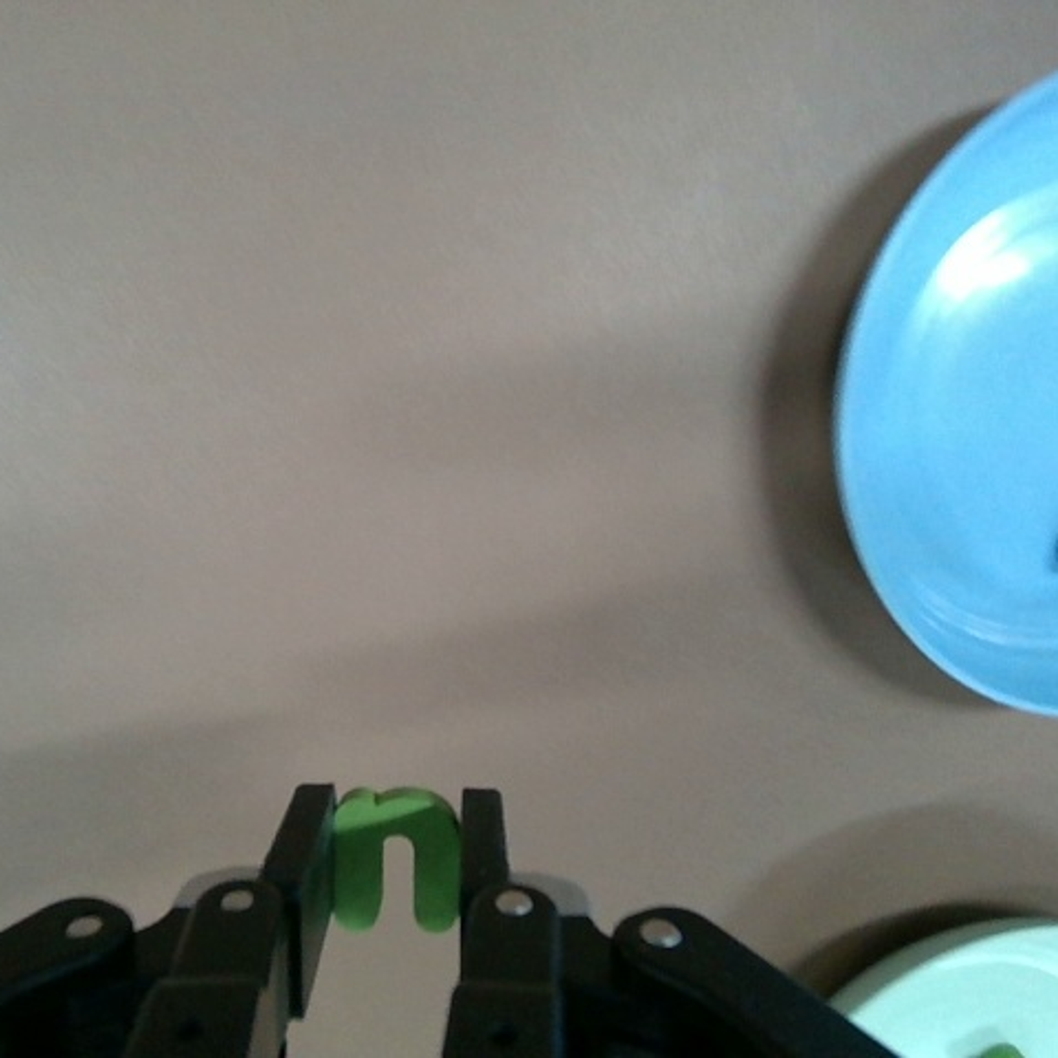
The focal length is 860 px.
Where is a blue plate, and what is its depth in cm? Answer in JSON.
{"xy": [995, 373], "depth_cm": 26.9}
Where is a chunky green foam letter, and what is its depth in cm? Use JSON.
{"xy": [371, 816], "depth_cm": 14.7}
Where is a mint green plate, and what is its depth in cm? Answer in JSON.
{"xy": [1019, 986], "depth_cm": 31.4}
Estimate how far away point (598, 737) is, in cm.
27.8
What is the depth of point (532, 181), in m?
0.244
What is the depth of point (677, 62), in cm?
24.4
